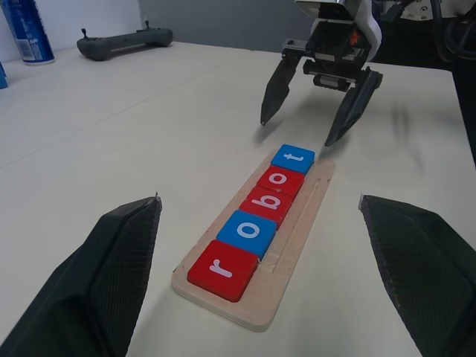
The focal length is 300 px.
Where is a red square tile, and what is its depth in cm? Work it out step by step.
Pixel: (224, 269)
Opposite edges: (199, 257), (249, 281)
Span in pixels = √((249 − 199)² + (281 − 257)²) = 55 px
Real span ≈ 3.2 cm
Depth = focal length × real span / span in pixels = 300 × 3.2 / 55 = 17.5 cm
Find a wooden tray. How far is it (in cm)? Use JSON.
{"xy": [256, 308], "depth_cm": 15.0}
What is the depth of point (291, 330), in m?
0.15
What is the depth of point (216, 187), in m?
0.24
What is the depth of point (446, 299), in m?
0.06
